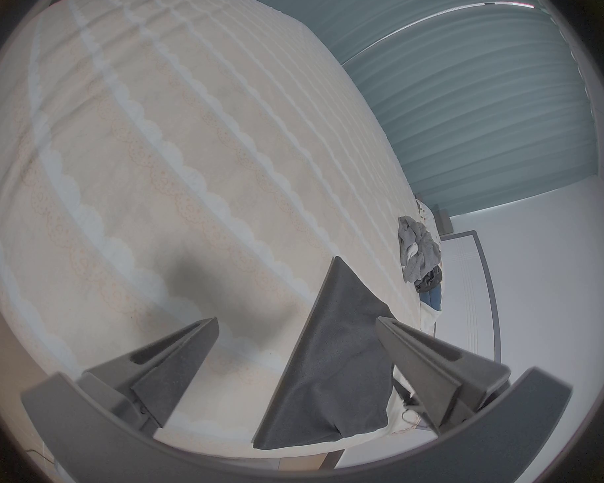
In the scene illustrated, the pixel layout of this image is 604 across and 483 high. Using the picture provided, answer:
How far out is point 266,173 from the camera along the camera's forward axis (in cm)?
17.1

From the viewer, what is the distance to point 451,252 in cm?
116.8

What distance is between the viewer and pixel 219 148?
13.5 centimetres

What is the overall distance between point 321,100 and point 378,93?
1213mm

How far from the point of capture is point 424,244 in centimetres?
51.5

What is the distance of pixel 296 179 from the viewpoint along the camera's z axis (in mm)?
203

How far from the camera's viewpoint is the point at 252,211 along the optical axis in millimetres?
151

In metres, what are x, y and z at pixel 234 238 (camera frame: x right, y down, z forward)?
(-0.055, -0.003, 0.134)

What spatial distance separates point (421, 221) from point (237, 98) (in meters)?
1.315

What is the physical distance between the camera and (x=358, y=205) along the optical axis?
319mm

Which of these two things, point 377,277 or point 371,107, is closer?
point 377,277

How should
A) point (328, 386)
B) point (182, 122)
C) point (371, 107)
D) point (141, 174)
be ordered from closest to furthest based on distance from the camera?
1. point (141, 174)
2. point (182, 122)
3. point (328, 386)
4. point (371, 107)

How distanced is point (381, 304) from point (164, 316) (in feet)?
1.043

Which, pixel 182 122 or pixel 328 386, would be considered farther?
pixel 328 386

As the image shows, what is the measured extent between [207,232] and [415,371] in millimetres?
149

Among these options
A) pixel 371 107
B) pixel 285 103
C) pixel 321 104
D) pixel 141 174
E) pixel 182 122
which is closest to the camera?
pixel 141 174

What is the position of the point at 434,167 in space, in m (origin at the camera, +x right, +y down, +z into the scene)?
(1.181, -0.645, 1.228)

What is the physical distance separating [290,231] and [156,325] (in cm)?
14.3

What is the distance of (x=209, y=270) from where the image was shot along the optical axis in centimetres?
11.5

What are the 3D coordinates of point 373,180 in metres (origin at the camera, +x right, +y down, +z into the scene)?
(0.197, -0.166, 0.436)

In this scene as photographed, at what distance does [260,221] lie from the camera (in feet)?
0.511

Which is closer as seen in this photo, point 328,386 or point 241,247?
point 241,247

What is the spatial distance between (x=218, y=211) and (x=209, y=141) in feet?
0.222
